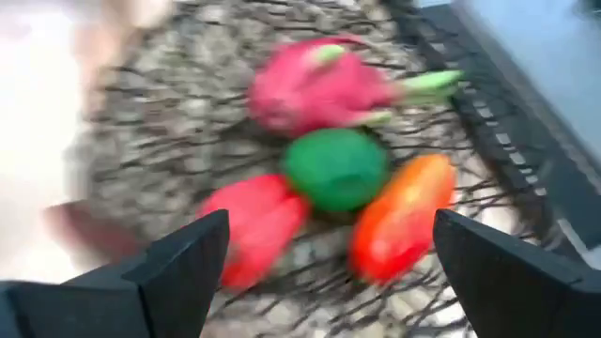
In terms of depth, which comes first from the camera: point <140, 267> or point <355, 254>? point <140, 267>
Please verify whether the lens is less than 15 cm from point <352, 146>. no
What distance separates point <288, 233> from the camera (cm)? 22.9 cm
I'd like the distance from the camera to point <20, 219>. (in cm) 26.5 cm
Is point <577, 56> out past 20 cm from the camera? yes
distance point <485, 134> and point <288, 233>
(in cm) 27.8 cm
